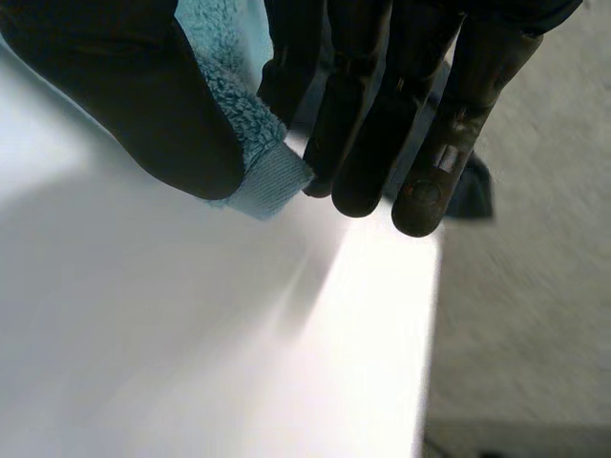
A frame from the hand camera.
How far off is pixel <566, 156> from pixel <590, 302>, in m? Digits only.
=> 0.335
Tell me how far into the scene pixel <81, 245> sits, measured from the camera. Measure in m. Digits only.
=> 0.128
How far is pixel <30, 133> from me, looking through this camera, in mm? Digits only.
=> 130
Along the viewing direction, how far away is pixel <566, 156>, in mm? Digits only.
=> 616
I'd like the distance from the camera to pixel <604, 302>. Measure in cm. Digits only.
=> 73.9
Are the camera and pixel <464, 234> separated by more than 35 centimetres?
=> Yep.
